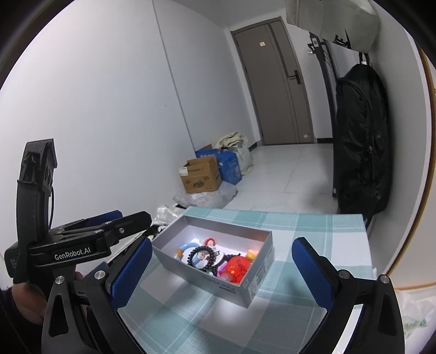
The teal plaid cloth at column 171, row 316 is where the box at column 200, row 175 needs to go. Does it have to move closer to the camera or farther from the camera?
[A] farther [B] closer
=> B
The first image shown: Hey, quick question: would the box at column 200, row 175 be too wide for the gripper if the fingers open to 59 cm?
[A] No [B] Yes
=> A
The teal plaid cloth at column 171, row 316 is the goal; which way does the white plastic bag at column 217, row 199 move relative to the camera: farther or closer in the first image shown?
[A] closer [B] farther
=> A
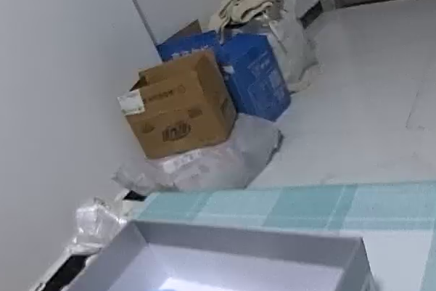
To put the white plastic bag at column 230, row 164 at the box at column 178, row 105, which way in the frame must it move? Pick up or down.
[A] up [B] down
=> A
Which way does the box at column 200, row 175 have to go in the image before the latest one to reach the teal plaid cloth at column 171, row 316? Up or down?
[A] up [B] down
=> B
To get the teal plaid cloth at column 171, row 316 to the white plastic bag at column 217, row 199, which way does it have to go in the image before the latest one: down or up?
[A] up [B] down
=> A
